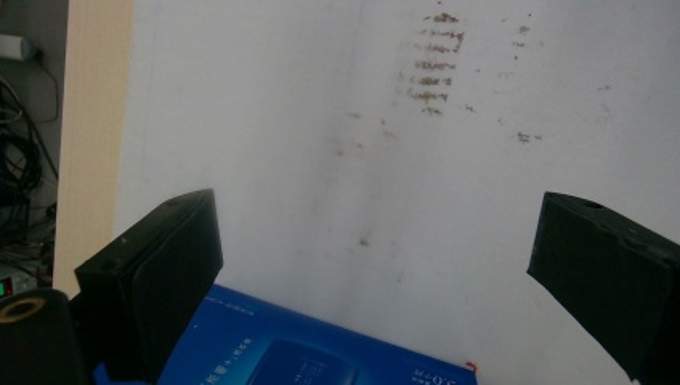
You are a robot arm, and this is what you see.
Of the two, the spot at pixel (127, 52) and the spot at pixel (624, 42), the farther is the spot at pixel (127, 52).
The real-world distance between the box @ (321, 353) and the spot at pixel (329, 340) is approximately 20 millimeters.
In this image, the depth of the box @ (321, 353) is roughly 259 millimeters.
As for the spot at pixel (42, 239) and the spot at pixel (329, 340), the farther away is the spot at pixel (42, 239).
Along the camera's viewing axis, the spot at pixel (337, 151) is 283 millimeters out.
The z-distance from the camera to the spot at pixel (214, 45) is 293 millimeters.
From the viewpoint of this photo, the spot at pixel (581, 347) is 264 millimeters away.
